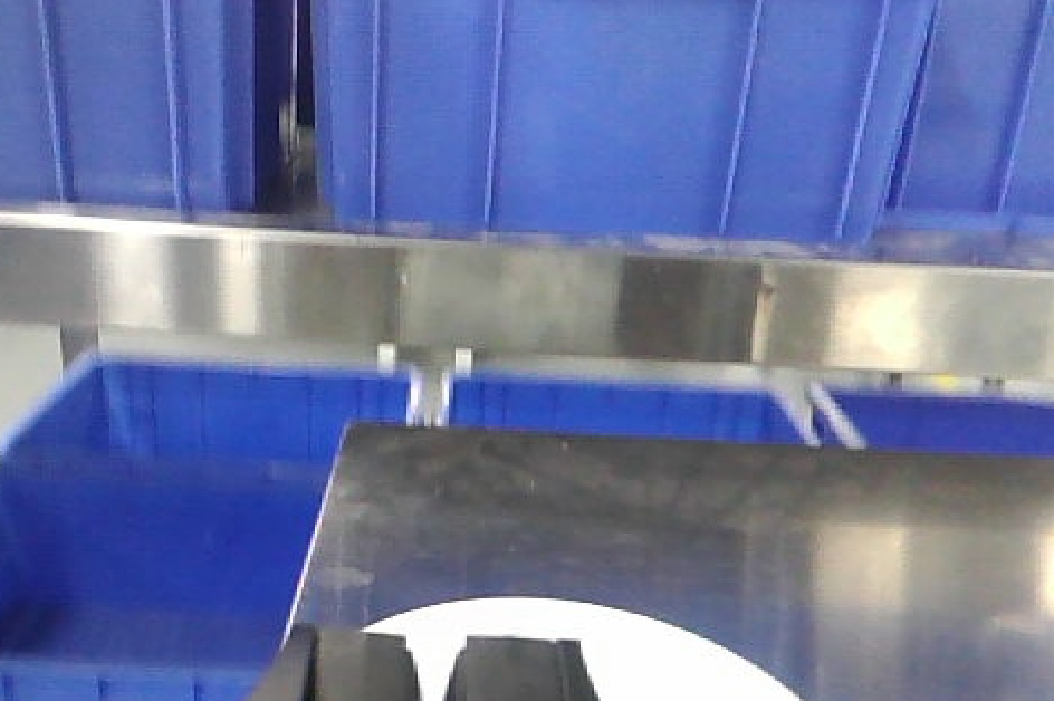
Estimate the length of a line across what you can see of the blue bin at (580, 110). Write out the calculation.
True size ≈ 32.4 cm
Edge pixels: (318, 110), (907, 110)
Size in pixels = 907 - 318 = 589 px
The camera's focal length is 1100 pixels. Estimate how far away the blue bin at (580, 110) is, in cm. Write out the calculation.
Distance from the camera = focal length · true size / size in pixels = 1100 · 32.4 / 589 = 60.5 cm
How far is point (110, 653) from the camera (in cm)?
112.2
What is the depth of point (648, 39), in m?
0.61
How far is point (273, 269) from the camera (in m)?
0.57
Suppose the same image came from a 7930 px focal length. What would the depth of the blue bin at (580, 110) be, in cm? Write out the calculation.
Distance from the camera = focal length · true size / size in pixels = 7930 · 32.4 / 589 = 436.2 cm
